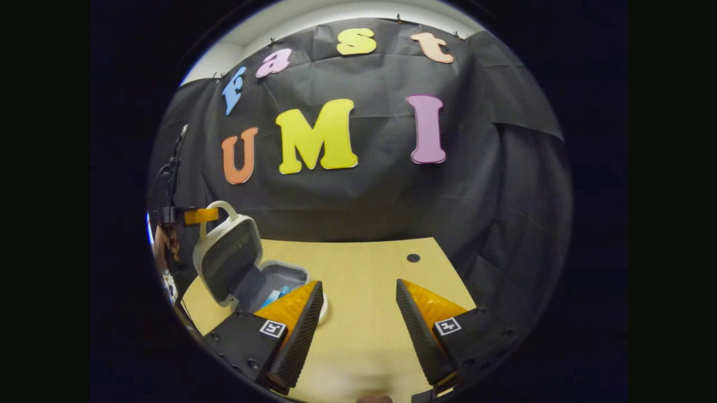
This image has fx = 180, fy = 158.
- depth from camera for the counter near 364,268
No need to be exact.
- It's about 61cm away.
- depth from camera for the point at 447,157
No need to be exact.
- It's about 66cm away.
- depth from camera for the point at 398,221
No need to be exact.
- It's about 76cm away.
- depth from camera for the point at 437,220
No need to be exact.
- It's about 76cm away.
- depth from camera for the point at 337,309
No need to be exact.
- It's about 42cm away.
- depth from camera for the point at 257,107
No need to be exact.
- It's about 69cm away.
